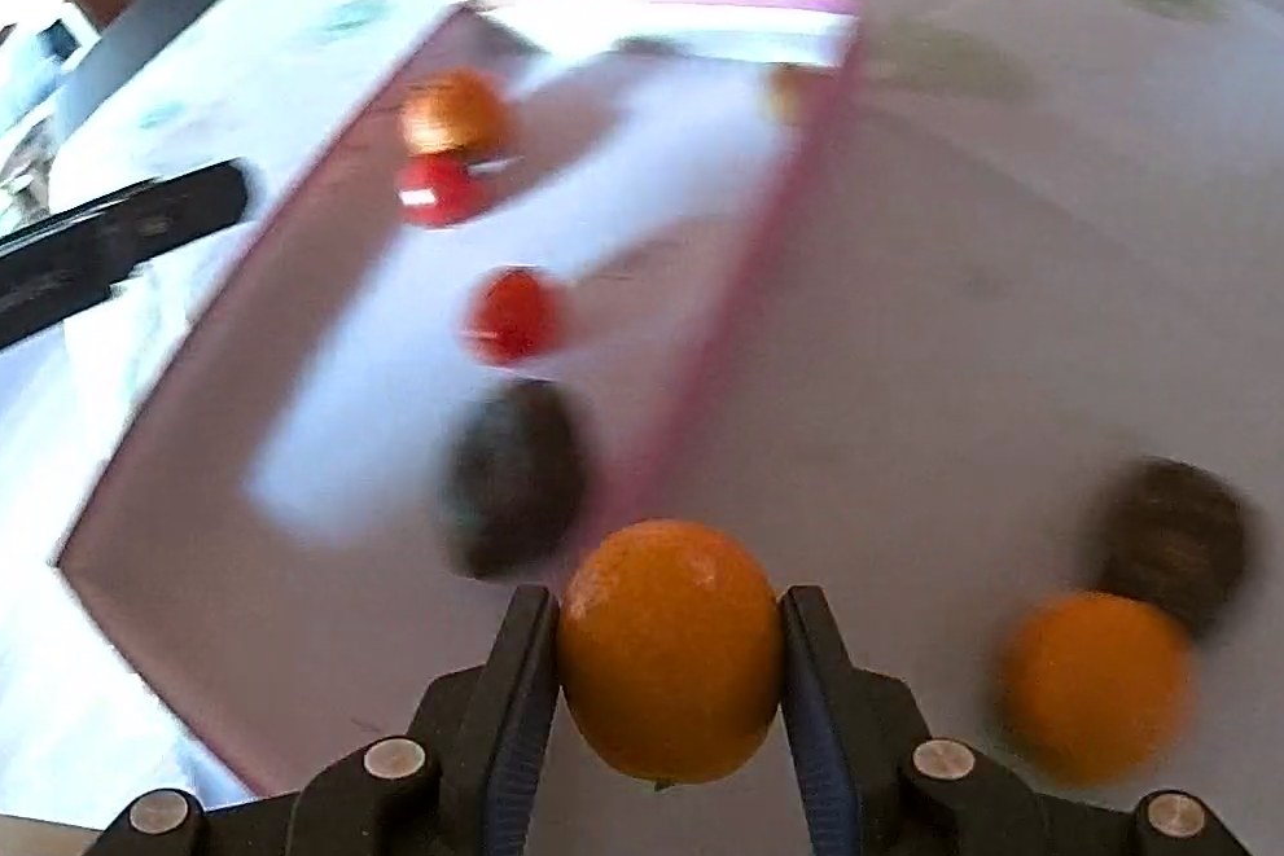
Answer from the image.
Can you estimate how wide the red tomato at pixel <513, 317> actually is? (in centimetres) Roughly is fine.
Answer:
3
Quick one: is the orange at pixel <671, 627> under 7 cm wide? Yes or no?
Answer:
yes
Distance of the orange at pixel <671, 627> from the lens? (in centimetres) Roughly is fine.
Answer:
10
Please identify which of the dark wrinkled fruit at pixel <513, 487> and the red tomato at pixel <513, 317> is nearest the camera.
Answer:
dark wrinkled fruit
